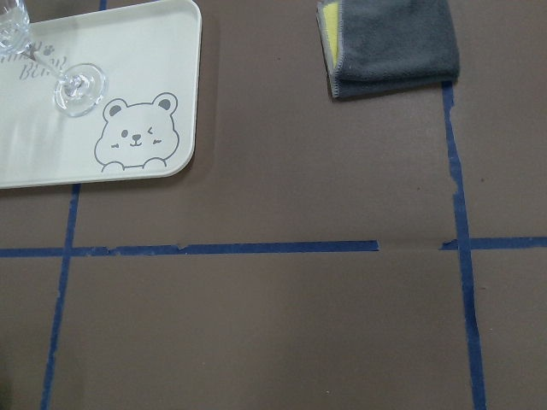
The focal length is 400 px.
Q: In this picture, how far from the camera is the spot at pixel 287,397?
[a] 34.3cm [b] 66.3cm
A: [a]
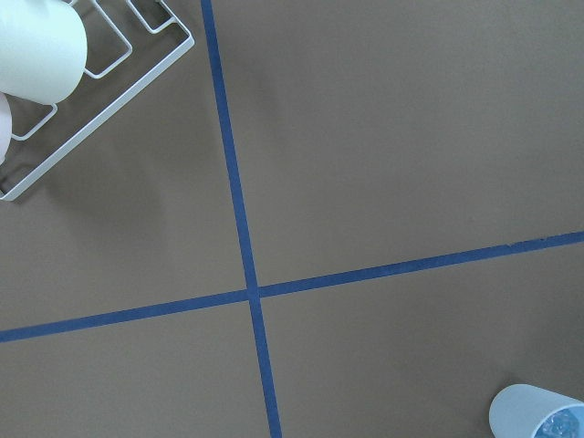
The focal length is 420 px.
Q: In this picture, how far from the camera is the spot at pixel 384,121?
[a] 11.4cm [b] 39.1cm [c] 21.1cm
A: [b]
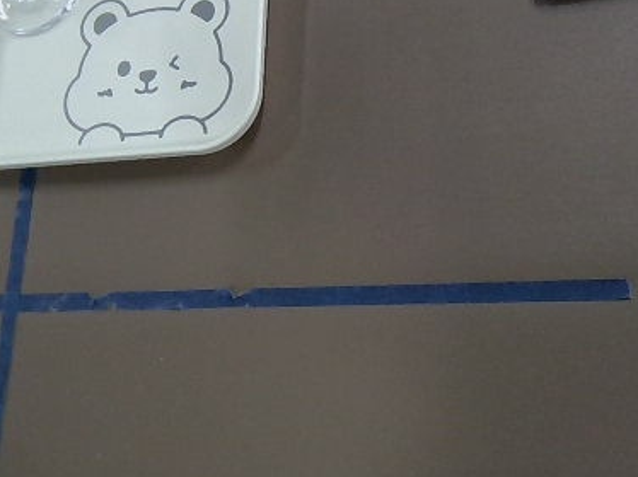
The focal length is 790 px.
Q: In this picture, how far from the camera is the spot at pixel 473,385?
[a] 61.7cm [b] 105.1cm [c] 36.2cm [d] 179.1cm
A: [c]
